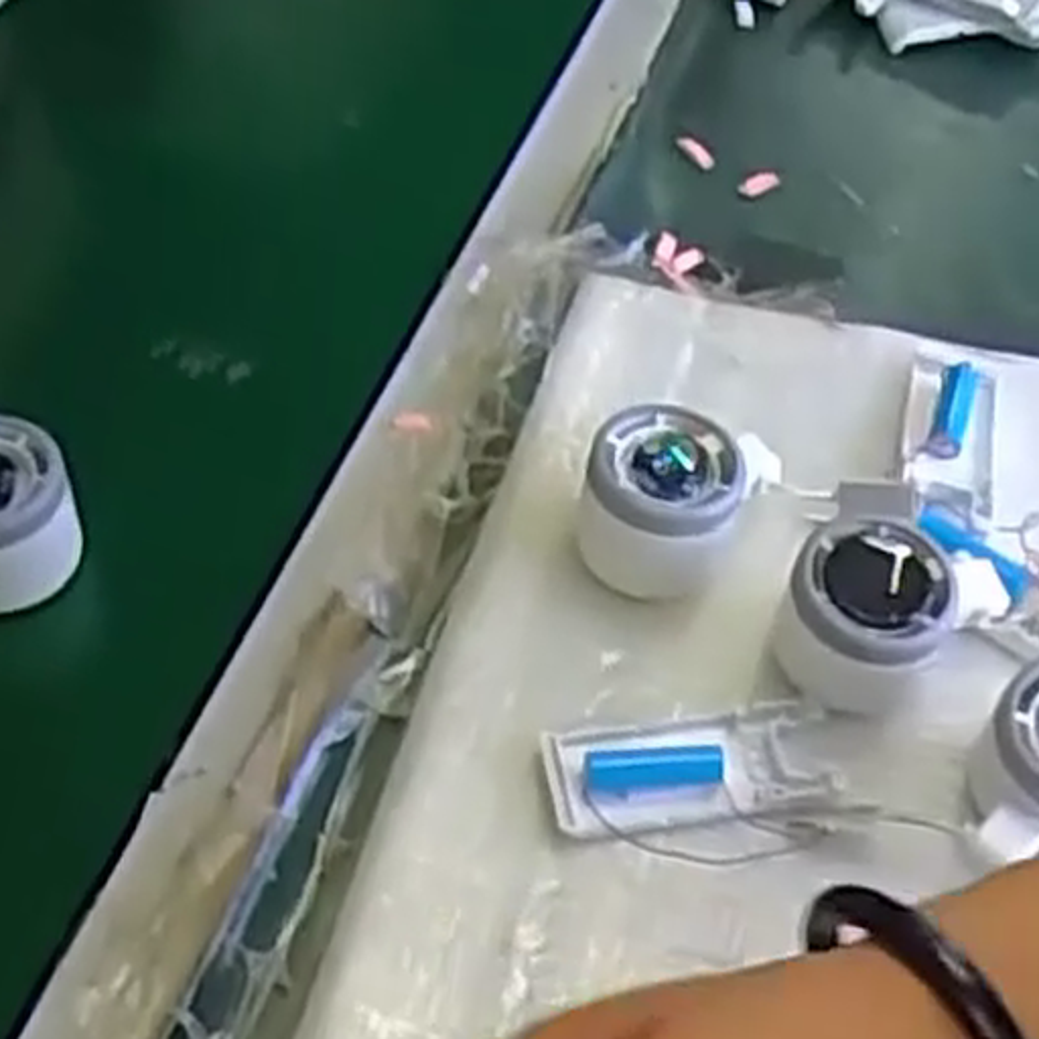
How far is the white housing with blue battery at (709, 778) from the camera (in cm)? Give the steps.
Edge pixels: (553, 816), (840, 776)
Actual size ≈ 10.3 cm
Size in pixels = √((840 − 553)² + (816 − 776)²) = 290 px
Focal length ≈ 1530 px
Depth = focal length × actual size / size in pixels = 1530 × 10.3 / 290 = 54.3 cm
